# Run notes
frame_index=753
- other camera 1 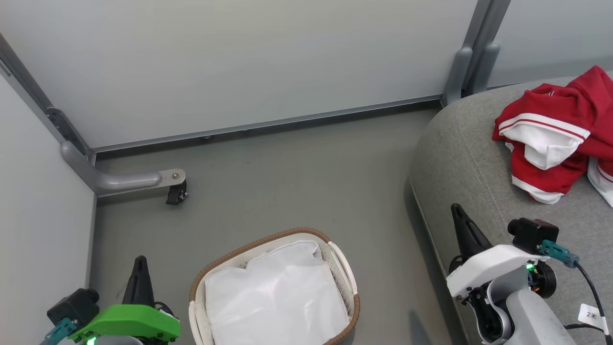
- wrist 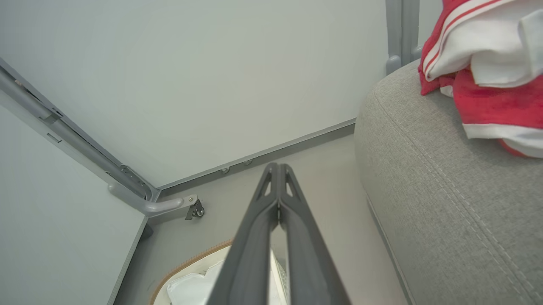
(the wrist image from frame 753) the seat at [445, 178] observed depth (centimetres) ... 19.5
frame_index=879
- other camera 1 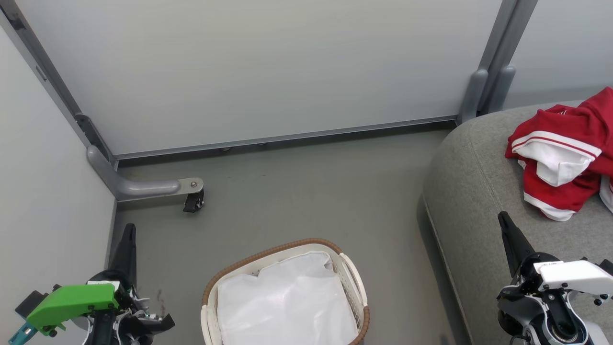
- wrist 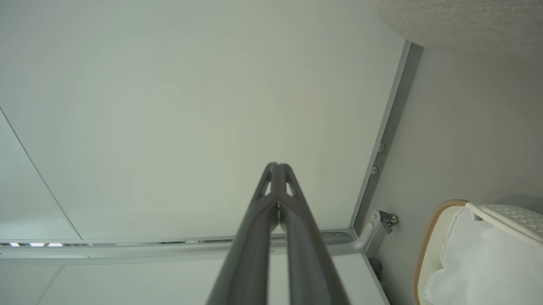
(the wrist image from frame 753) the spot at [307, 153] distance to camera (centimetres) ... 75.9
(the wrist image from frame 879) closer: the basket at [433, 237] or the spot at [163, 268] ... basket at [433, 237]
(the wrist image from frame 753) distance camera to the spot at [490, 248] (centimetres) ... 15.0
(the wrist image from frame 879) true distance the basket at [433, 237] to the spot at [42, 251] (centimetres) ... 126.0
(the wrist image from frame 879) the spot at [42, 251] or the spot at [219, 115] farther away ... spot at [42, 251]
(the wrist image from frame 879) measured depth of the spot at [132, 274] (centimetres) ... 71.1
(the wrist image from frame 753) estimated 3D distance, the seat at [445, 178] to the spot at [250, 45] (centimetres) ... 49.7
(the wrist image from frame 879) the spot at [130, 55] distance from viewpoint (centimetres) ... 52.4
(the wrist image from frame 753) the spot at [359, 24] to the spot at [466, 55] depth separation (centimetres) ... 34.0
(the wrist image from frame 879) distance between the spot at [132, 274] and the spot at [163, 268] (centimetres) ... 10.5
